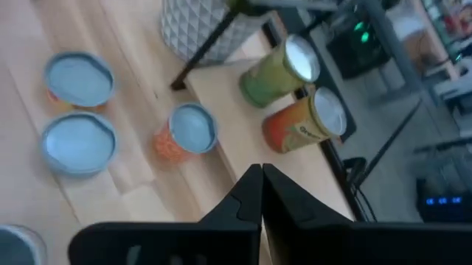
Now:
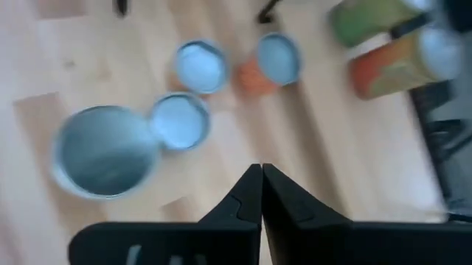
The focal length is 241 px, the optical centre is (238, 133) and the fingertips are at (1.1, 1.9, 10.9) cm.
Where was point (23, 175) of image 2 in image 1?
out of view
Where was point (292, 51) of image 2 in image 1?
[206, 118]
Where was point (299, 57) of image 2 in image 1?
[213, 122]
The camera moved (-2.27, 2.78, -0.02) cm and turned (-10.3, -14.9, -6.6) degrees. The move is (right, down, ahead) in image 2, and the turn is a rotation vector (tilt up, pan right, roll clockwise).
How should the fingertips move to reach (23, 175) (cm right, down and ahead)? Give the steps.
Match in image 1: out of view, so can't triangulate
Estimated depth: about 22.6 cm
Right of the camera: about -20.5 cm
Down from the camera: about 4.0 cm
From the fingertips = (right, down, depth) - fingertips = (-20.5, 4.0, 22.6) - (1.1, 1.9, 10.9) = (-21.6, 2.1, 11.7) cm
Between the fingers? no
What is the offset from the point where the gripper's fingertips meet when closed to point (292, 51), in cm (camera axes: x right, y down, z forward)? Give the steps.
Match in image 1: (206, 118)
Lens distortion: small
Corrected for the turn = (206, 118) rotated by (10.3, 14.9, 6.6) degrees = (274, 73)
Parallax in y = 73 - 51 = 22 px
Pixels from centre = 73 - 133 = -60 px
Depth = (focal length * move down - pixels from centre * move ahead) / parallax = (241 * 2.78 - (-60) * (-0.02)) / 22 = (669.98 - 1.2) / 22 = 668.78 / 22 = 30.4 cm
Right of the camera = (x - centre x) * depth / focal length = (292 - 238) * 30.4 / 241 = 6.8 cm
Down from the camera = (y - centre y) * depth / focal length = (51 - 133) * 30.4 / 241 = -10.3 cm
From the fingertips = (right, down, depth) - fingertips = (6.8, -10.3, 30.4) - (1.1, 1.9, 10.9) = (5.7, -12.2, 19.5) cm
Between the fingers? no
